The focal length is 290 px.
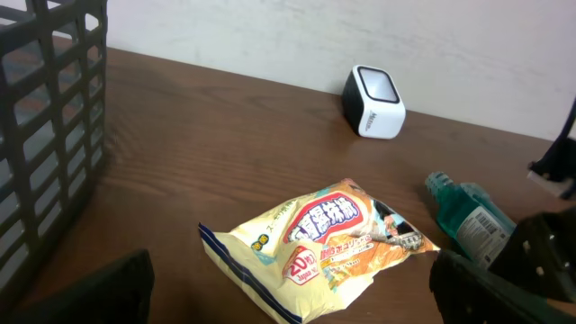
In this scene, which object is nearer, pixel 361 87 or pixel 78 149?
pixel 78 149

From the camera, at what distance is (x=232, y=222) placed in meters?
0.299

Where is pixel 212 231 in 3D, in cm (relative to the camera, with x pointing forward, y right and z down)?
(25.8, -6.8, 6.1)

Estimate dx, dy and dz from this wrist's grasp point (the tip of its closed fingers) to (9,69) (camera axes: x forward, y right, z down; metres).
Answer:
(0.046, -0.135, -0.079)

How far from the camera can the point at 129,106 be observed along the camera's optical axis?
0.403 meters

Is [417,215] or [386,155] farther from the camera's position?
[386,155]

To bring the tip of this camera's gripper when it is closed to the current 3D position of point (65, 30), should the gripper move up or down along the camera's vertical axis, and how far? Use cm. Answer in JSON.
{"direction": "up", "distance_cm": 11.7}

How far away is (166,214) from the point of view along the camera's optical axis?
28.6 cm

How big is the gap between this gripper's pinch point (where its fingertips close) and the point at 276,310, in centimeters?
14.3

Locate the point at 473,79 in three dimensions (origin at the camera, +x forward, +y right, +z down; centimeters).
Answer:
(64.7, 41.0, -18.6)

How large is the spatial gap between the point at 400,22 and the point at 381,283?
0.485 m

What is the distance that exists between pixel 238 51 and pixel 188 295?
17.96 inches

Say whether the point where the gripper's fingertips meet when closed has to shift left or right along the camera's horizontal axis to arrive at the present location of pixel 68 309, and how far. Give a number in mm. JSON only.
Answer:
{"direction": "left", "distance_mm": 46}

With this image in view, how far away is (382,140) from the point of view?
53.0 cm

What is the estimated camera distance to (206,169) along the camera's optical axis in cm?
34.8

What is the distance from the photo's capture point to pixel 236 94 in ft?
1.690

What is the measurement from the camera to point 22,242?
17.7 centimetres

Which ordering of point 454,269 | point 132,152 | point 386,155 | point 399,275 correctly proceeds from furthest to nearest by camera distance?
point 386,155
point 132,152
point 399,275
point 454,269

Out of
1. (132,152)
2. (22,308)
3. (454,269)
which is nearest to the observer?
(454,269)

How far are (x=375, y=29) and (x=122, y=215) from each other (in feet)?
1.733

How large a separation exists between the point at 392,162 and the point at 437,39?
0.297 metres

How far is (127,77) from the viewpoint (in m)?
0.460

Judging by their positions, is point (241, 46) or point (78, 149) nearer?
point (78, 149)

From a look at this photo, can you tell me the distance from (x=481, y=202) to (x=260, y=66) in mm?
442

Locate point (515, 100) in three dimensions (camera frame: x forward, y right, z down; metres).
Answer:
(0.693, 0.540, -0.150)

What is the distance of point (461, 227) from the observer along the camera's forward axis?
34.7cm

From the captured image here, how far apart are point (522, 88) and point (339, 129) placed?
493 millimetres
